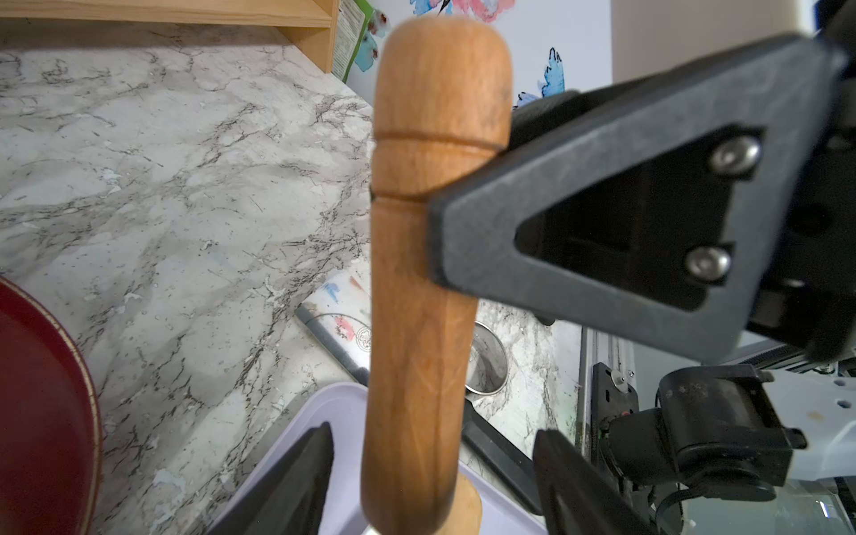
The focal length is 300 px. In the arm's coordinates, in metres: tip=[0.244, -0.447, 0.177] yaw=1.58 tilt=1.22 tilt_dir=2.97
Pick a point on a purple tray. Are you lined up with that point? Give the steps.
Purple tray: pixel (337, 404)
Spot straight below the gripper: (325, 498)
Offset right in the image ≈ -0.004 m
Offset up in the image ≈ 0.056 m
Image right, in the arm's axes = (cos(yaw), sin(yaw)) = (cos(1.58), sin(1.58)) = (-0.009, 1.000)
Image up, in the arm's axes = (-sin(yaw), cos(yaw)) = (-1.000, -0.009)
Move = offset right * image right + offset up * image up = -0.004 * (-0.009, 1.000) + 0.056 * (-1.000, -0.009) = (-0.056, -0.005) m
Target = tip + move = (0.244, -0.447) + (-0.056, -0.005) = (0.188, -0.452) m
Distance to move = sqrt((-0.056)^2 + (-0.005)^2) = 0.056 m
Lined up (within 0.02 m)? 0.056 >= 0.02, so no
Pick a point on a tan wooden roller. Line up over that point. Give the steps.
Tan wooden roller: pixel (444, 76)
Spot straight below the gripper: (325, 498)
Offset right in the image ≈ -0.038 m (measured parallel to the ground, though from here the point appears right of the landing spot)
Offset up in the image ≈ 0.031 m
Image right, in the arm's axes = (cos(yaw), sin(yaw)) = (cos(1.58), sin(1.58)) = (-0.009, 1.000)
Image up, in the arm's axes = (-sin(yaw), cos(yaw)) = (-1.000, -0.009)
Move = offset right * image right + offset up * image up = -0.038 * (-0.009, 1.000) + 0.031 * (-1.000, -0.009) = (-0.031, -0.038) m
Target = tip + move = (0.244, -0.447) + (-0.031, -0.038) = (0.213, -0.485) m
Distance to move = sqrt((-0.031)^2 + (-0.038)^2) = 0.049 m
Lined up already (within 0.02 m)? 0.049 >= 0.02, so no
